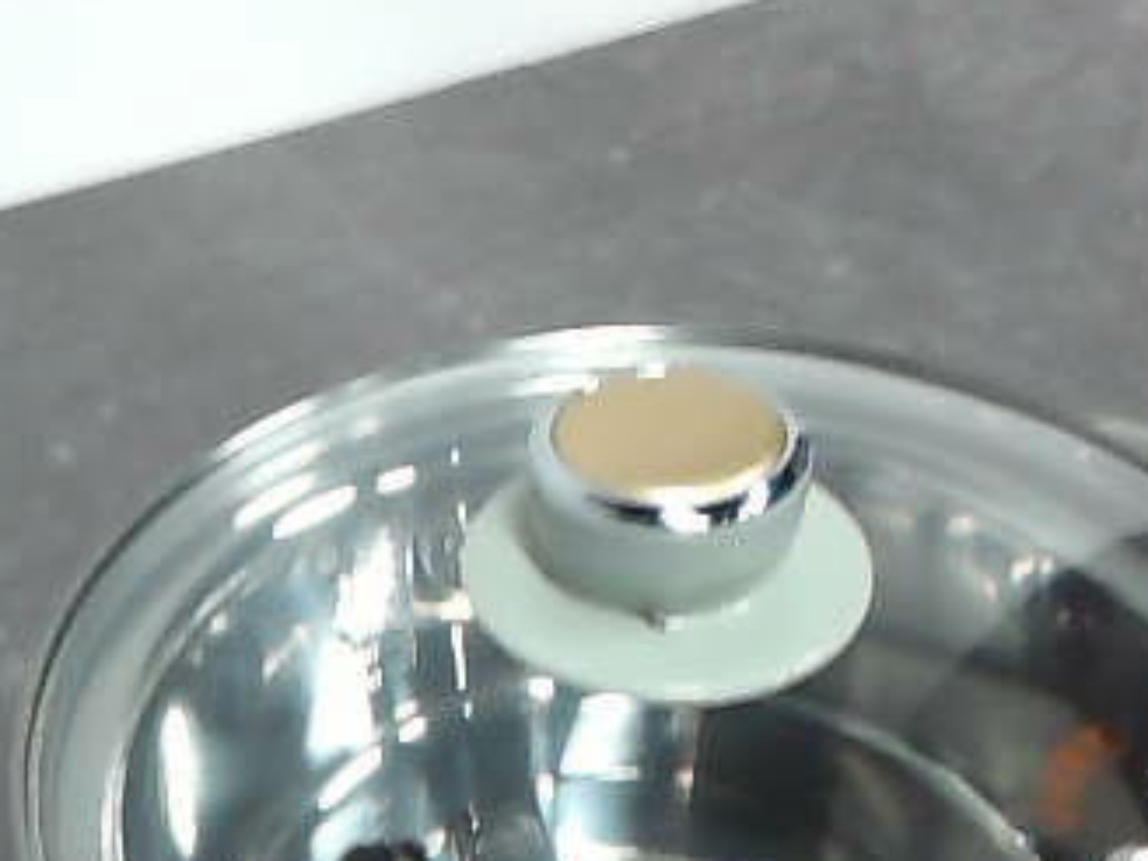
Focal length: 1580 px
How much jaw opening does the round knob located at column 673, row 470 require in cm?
4.4 cm
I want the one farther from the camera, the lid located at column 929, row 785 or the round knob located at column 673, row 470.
the lid
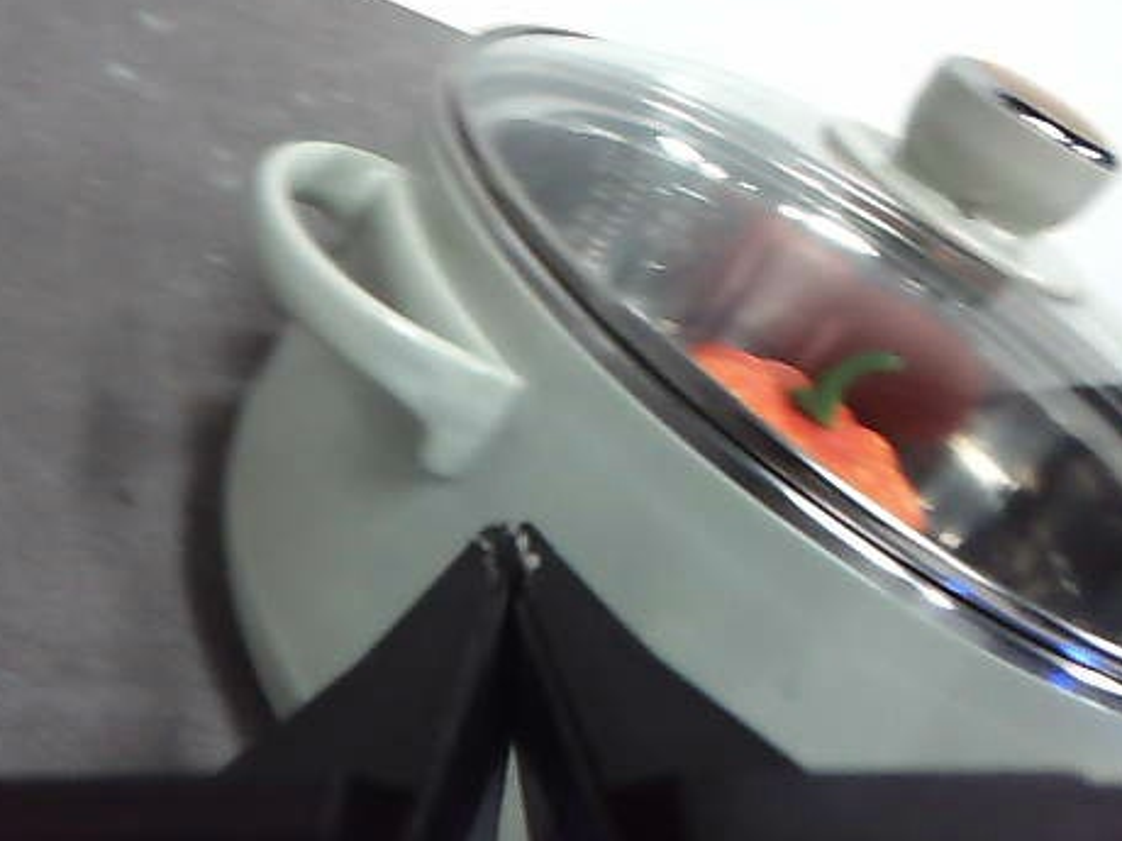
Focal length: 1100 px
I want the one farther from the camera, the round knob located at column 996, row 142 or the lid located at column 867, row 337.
the lid
